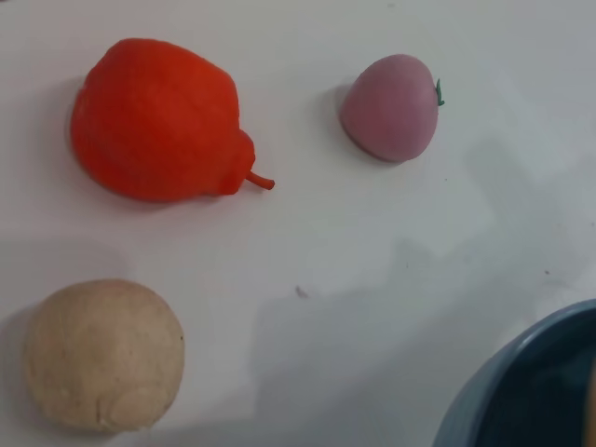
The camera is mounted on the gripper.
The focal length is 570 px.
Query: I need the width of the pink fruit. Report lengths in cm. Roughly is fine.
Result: 6 centimetres
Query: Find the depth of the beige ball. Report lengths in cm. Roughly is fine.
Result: 20 centimetres
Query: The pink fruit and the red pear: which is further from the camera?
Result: the pink fruit
